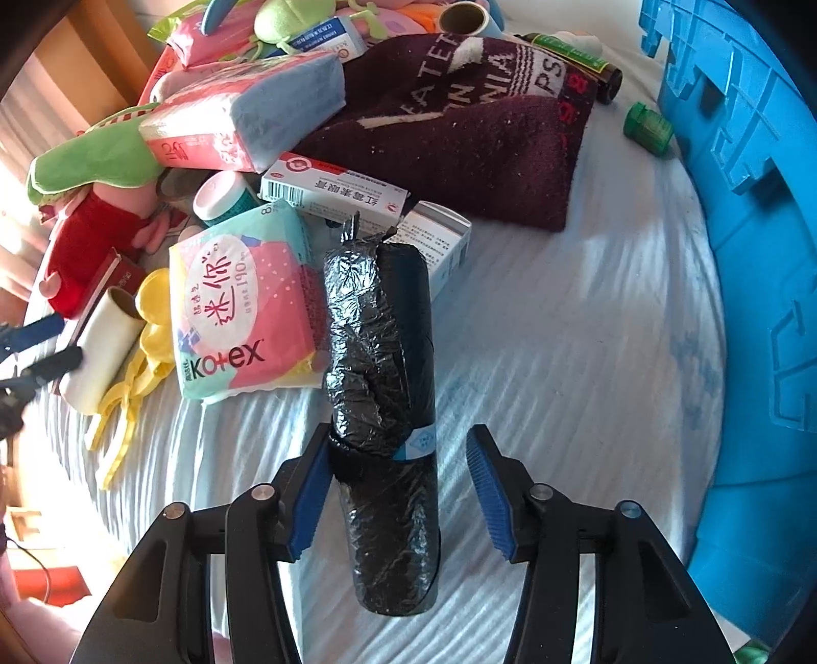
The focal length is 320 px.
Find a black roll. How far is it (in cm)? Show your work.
Location: (381, 370)
Edge pixels: (333, 426), (434, 423)
Apparent size = sqrt((434 - 333)**2 + (426 - 423)**2) = 101 px
True size ~ 3.5 cm
Distance = focal length * true size / apparent size = 320 * 3.5 / 101 = 11.1 cm
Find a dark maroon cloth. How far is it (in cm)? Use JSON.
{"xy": [495, 146], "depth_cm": 13.1}
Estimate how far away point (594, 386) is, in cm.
14.0
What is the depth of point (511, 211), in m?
0.159
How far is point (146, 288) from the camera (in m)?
0.136
